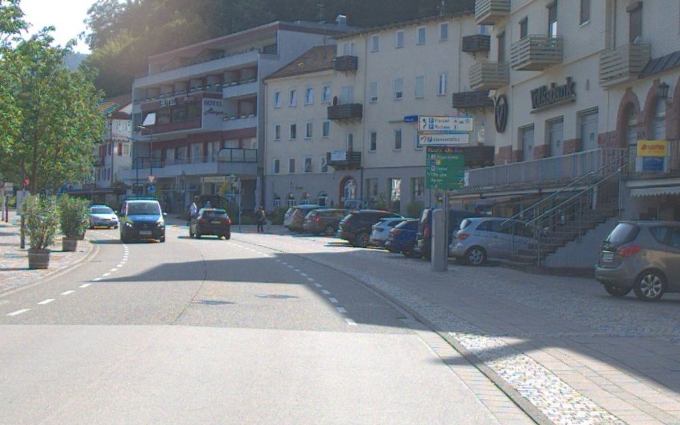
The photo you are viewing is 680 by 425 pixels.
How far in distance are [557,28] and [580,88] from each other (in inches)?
144

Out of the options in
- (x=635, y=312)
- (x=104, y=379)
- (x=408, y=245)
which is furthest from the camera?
(x=408, y=245)

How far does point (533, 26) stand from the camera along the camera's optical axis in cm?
5075

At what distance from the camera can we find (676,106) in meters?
36.0

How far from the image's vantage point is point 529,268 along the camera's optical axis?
32901 millimetres

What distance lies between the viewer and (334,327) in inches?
628

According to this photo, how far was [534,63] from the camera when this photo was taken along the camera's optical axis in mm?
48048

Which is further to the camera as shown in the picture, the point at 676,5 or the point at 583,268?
the point at 676,5

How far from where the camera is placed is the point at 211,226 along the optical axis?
58.1 metres

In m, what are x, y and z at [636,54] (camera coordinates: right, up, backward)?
(10.12, 5.13, -38.62)

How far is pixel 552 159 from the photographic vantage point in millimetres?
40529

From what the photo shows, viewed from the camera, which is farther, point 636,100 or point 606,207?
point 636,100

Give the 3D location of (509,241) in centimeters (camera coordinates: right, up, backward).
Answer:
(553, -91, -3681)

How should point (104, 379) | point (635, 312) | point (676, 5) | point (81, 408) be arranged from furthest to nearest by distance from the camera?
point (676, 5)
point (635, 312)
point (104, 379)
point (81, 408)

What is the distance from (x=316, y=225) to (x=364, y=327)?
4868 cm

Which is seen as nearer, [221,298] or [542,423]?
[542,423]

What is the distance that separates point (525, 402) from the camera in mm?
10083

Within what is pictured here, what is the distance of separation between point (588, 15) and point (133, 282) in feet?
82.4

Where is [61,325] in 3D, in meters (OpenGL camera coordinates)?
(-3.82, -1.48, -15.35)

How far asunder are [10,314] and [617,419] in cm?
1066

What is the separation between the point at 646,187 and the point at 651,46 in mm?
8292

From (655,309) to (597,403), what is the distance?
10.6m

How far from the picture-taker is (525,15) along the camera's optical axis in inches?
2038
